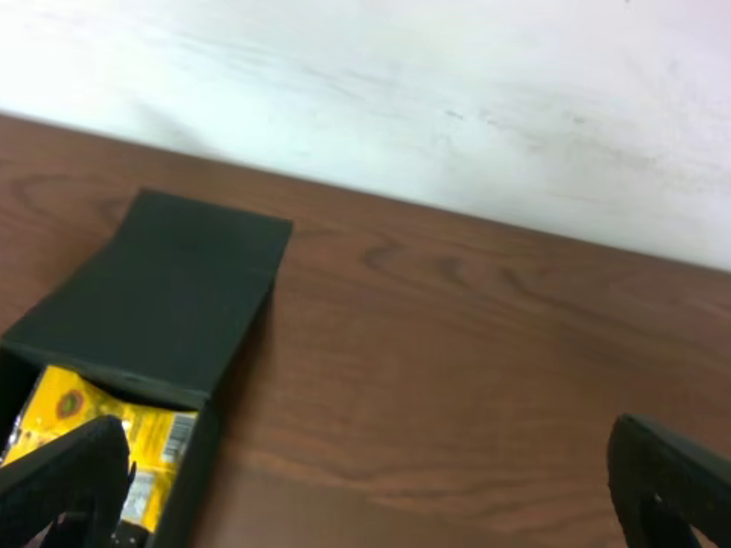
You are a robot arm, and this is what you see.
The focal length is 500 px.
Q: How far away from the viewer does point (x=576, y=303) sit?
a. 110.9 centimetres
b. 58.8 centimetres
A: b.
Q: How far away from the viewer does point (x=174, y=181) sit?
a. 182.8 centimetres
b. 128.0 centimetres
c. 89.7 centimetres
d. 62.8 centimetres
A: d.
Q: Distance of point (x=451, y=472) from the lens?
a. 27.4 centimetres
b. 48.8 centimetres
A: b.
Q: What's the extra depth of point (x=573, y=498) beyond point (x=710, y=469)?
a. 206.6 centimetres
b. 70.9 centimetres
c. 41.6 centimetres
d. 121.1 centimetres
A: c.
